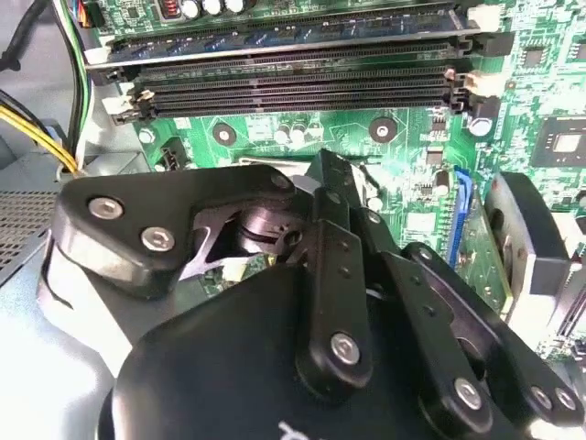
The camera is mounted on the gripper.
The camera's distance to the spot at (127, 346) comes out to 6.7 centimetres.
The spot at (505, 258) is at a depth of 12.0 centimetres.
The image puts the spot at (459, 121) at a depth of 15.0 centimetres.
